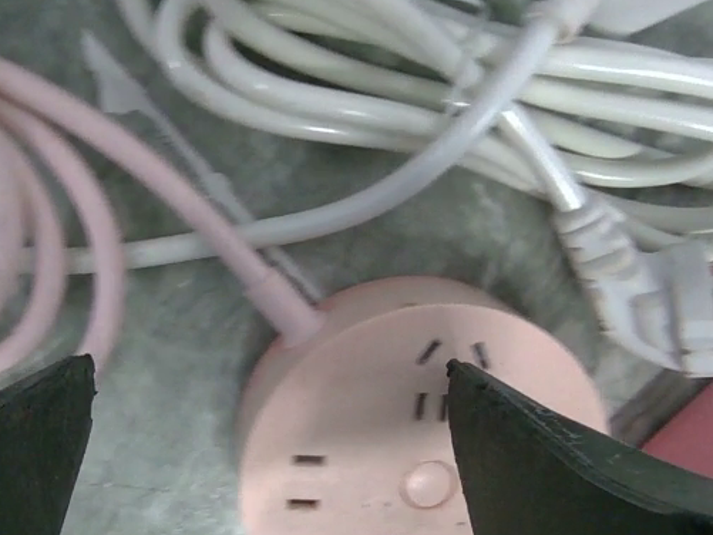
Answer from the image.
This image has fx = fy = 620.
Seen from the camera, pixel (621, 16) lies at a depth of 5.7 inches.
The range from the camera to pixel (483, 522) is 4.8 inches.
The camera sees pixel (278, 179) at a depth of 6.5 inches.
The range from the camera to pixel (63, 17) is 5.8 inches.
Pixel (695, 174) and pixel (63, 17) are 6.5 inches apart.
